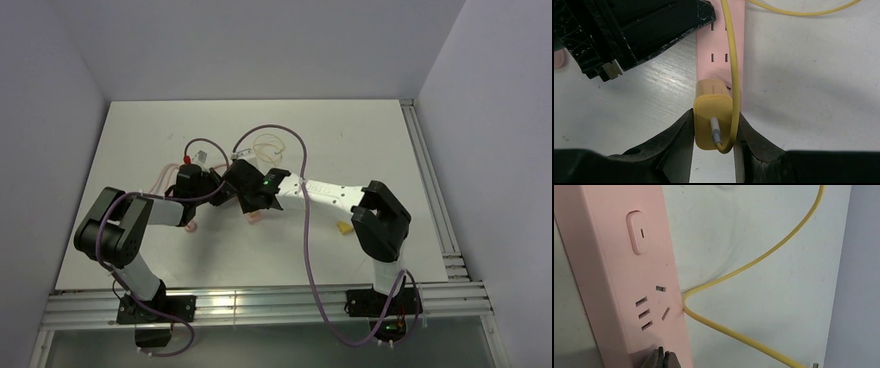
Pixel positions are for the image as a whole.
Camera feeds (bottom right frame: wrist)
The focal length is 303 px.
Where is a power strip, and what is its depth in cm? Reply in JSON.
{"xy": [624, 250], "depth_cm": 12.2}
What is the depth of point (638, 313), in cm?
13.5
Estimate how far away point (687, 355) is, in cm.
17.5
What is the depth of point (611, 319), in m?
0.132
